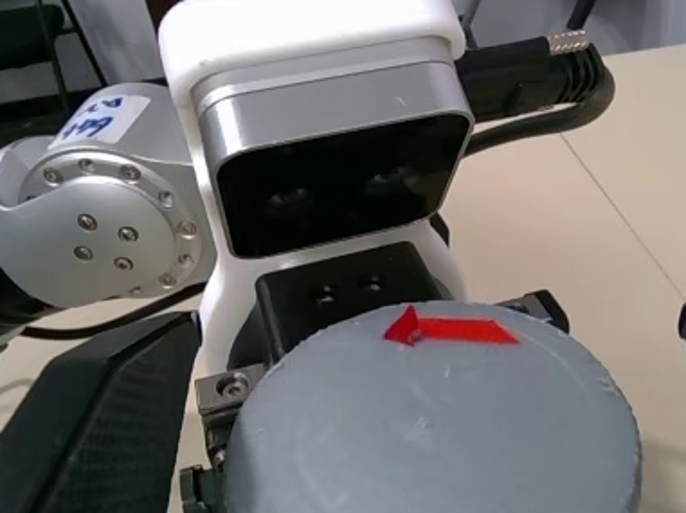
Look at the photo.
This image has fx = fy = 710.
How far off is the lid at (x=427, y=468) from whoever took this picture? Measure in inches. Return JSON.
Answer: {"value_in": 2.9}
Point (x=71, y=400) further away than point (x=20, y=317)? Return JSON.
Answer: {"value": false}
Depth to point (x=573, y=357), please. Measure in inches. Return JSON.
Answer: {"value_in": 3.3}
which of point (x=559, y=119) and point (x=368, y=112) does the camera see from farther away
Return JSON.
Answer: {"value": "point (x=559, y=119)"}
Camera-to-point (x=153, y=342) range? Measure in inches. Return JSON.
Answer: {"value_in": 3.3}
